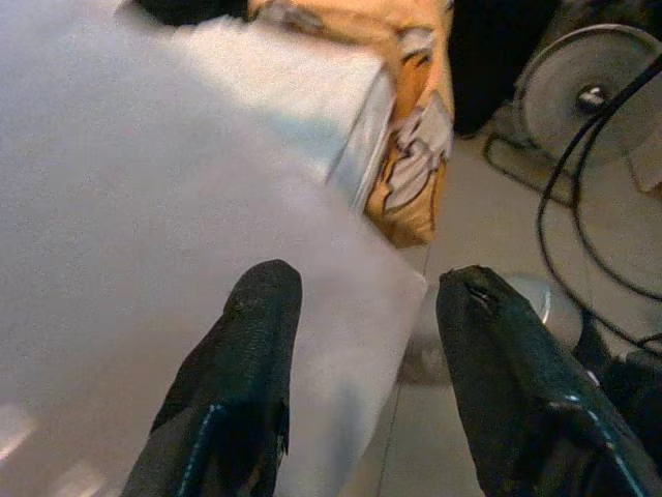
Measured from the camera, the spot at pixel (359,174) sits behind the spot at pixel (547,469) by 0.439 m.
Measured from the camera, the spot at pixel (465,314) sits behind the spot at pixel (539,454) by 0.022 m.
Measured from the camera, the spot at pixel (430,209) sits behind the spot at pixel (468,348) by 0.621 m.
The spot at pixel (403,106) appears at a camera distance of 0.633 m.
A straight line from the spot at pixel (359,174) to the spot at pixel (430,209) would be 0.243 m long.
